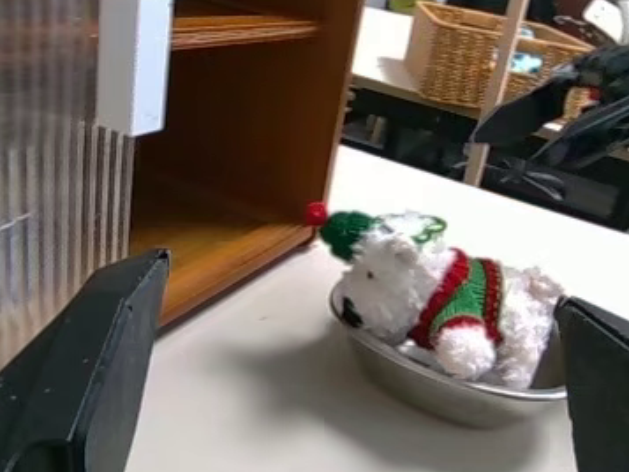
Along the camera's viewing axis, the surface at column 587, row 391 is 10 centimetres out.
The surface at column 547, row 376 is at a depth of 37 centimetres.
When the surface at column 60, row 94 and the surface at column 337, row 60 are compared by camera distance, the farther is the surface at column 337, row 60.
The camera sees the surface at column 499, row 280 at a depth of 36 centimetres.
The distance between the camera and the surface at column 108, row 136 comes out to 29 centimetres.
The surface at column 22, row 106 has a depth from the camera of 25 centimetres.
